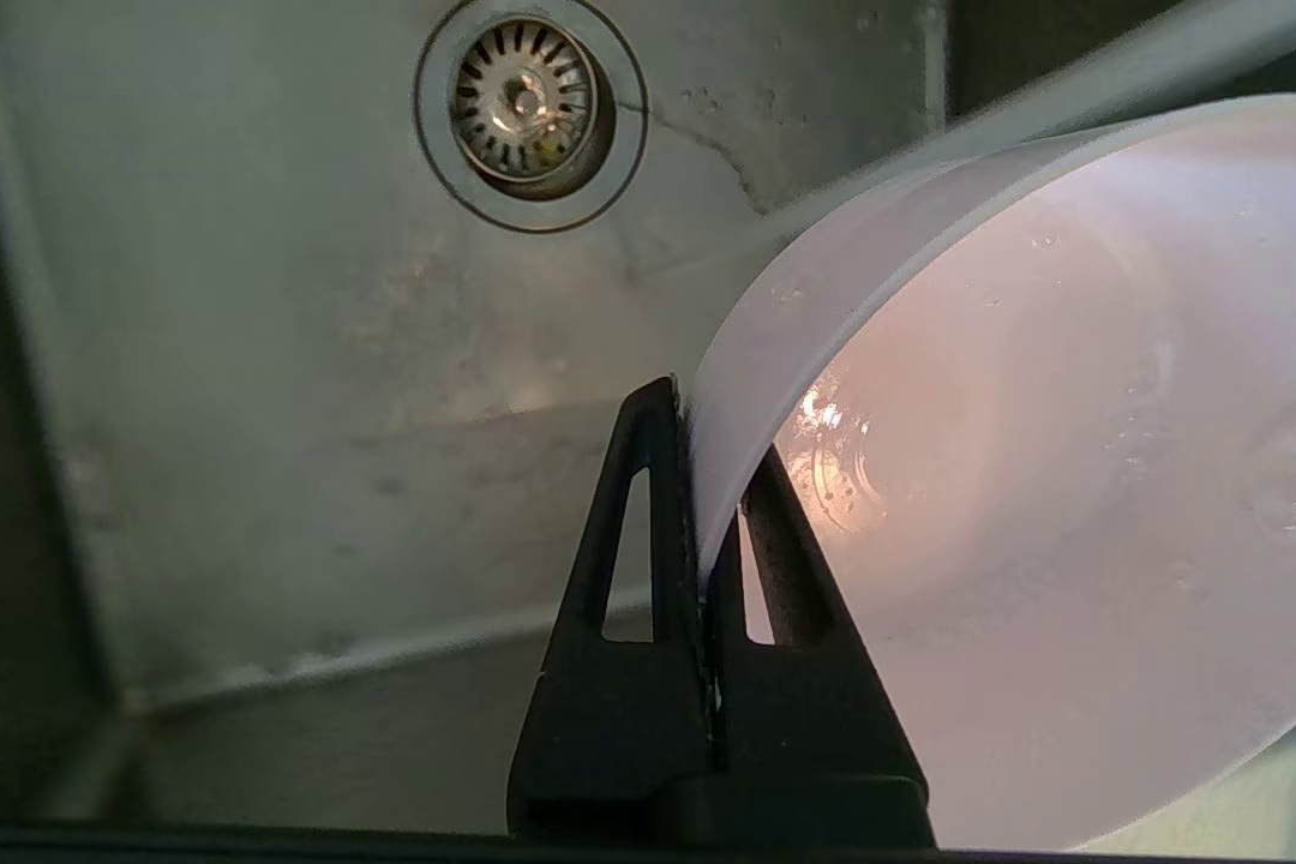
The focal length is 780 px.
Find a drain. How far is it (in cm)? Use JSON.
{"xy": [533, 145], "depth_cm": 40.1}
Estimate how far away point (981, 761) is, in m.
0.18
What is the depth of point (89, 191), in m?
0.34
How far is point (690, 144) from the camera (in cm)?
42.9
